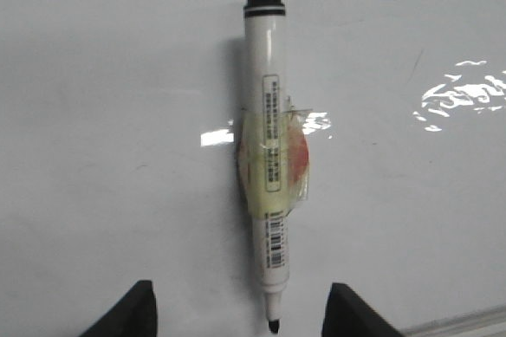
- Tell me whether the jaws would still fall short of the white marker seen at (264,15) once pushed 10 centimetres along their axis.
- nope
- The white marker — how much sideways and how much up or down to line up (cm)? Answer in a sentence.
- The end effector points straight at the white marker after shifting 1.0 centimetres right and 7.7 centimetres up.
